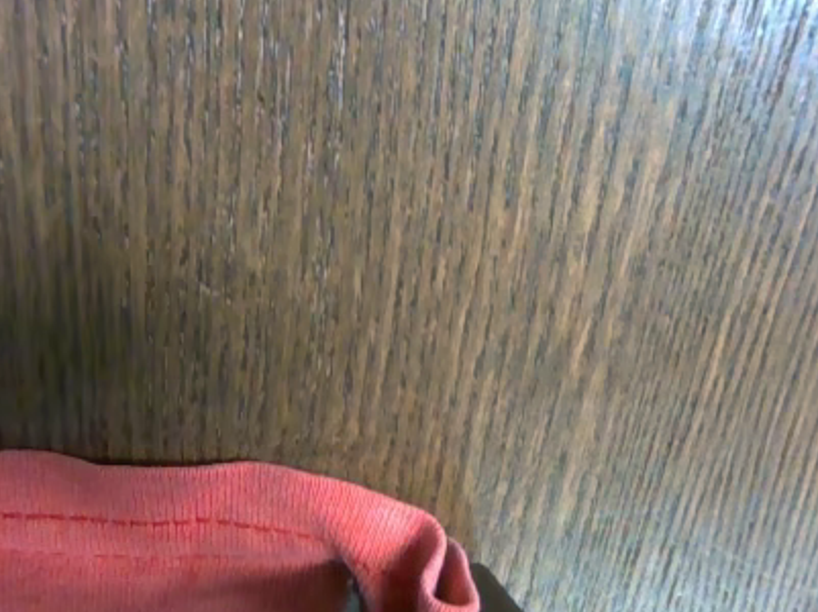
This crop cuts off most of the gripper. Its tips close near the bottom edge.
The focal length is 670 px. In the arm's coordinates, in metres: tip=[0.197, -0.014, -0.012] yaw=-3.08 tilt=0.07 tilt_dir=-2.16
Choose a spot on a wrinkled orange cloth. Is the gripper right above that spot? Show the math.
Wrinkled orange cloth: at (11, 586)
Spot straight below the gripper: (400, 596)
Error right in the picture ≈ -0.052 m
Error up in the picture ≈ 0.006 m
Picture right, in the arm's axes = (cos(yaw), sin(yaw)) = (cos(-3.08), sin(-3.08)) = (-0.998, -0.062)
Picture up, in the arm's axes = (-sin(yaw), cos(yaw)) = (0.062, -0.998)
Move = error right × picture right + error up × picture up = -0.052 × (-0.998, -0.062) + 0.006 × (0.062, -0.998) = (0.052, -0.003) m
New position = tip + move = (0.197, -0.014) + (0.052, -0.003) = (0.249, -0.017) m
Distance to move = √(0.052² + (-0.003)²) = 0.052 m
Lined up (within 0.02 m)? 0.052 ≥ 0.02, so no
